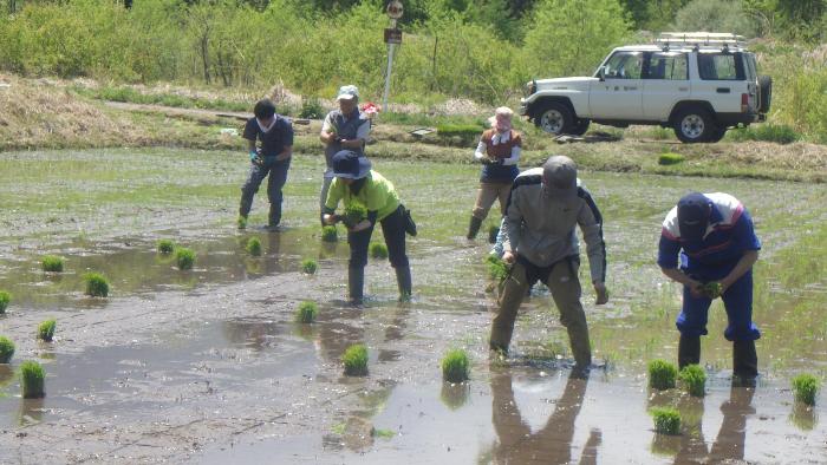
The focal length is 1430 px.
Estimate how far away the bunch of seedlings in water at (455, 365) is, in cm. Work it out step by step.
Edges: (455, 348), (455, 383)
Real size ≈ 23.1 cm
Size in the image = 383 - 348 = 35 px
Depth = focal length · real size / size in the image = 1430 · 23.1 / 35 = 943.8 cm
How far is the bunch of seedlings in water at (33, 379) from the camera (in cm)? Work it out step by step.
Edges: (33, 360), (32, 399)
Real size ≈ 23.3 cm
Size in the image = √((33 - 32)² + (399 - 360)²) = 39 px
Depth = focal length · real size / size in the image = 1430 · 23.3 / 39 = 854.3 cm
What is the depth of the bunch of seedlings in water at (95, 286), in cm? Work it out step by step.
Edges: (96, 272), (96, 297)
Real size ≈ 21.3 cm
Size in the image = 297 - 272 = 25 px
Depth = focal length · real size / size in the image = 1430 · 21.3 / 25 = 1218.4 cm
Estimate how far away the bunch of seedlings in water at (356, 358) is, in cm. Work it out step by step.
Edges: (355, 343), (354, 376)
Real size ≈ 22.0 cm
Size in the image = √((355 - 354)² + (376 - 343)²) = 33 px
Depth = focal length · real size / size in the image = 1430 · 22.0 / 33 = 953.3 cm
